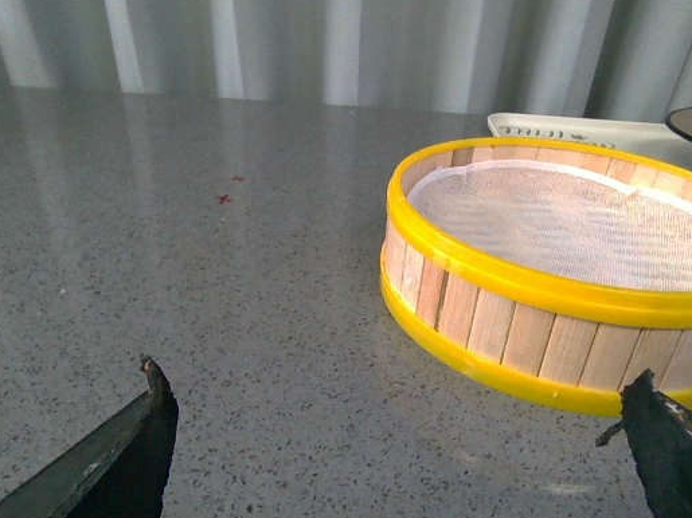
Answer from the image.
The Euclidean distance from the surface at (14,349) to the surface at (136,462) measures 23 cm.
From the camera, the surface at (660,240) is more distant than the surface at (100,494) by 27 cm.
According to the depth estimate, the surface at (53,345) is 27 cm from the camera.
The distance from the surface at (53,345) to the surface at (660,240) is 36 cm.
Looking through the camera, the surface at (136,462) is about 8 cm away.
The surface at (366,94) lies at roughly 73 cm from the camera.
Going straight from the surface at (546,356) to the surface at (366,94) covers 56 cm.
